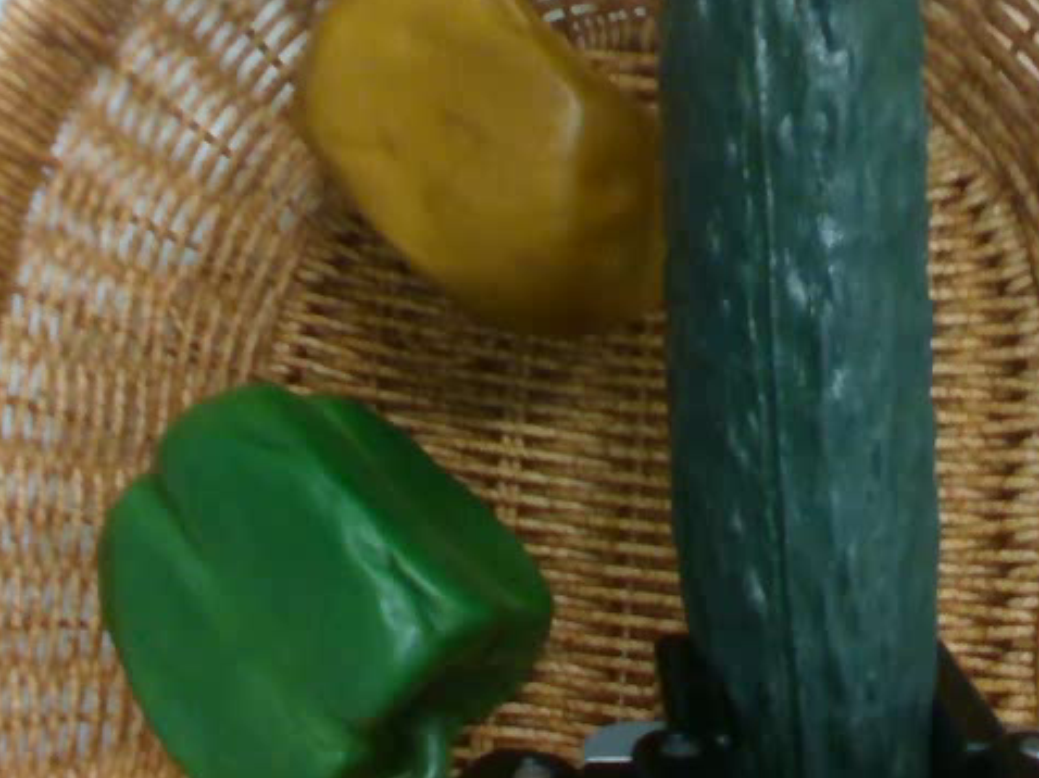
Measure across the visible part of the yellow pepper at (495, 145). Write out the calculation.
Physical size: about 5.2 cm
Edge pixels: (399, 251), (580, 52)
Apparent size = sqrt((580 - 399)^2 + (251 - 52)^2) = 269 px
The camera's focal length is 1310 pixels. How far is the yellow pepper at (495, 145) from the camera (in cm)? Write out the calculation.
Distance = focal length * physical size / apparent size = 1310 * 5.2 / 269 = 25.3 cm
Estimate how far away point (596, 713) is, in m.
0.28
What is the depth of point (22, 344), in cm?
27.4
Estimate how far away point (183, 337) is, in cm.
30.1
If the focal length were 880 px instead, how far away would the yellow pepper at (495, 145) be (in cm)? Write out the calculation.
Distance = focal length * physical size / apparent size = 880 * 5.2 / 269 = 17.0 cm
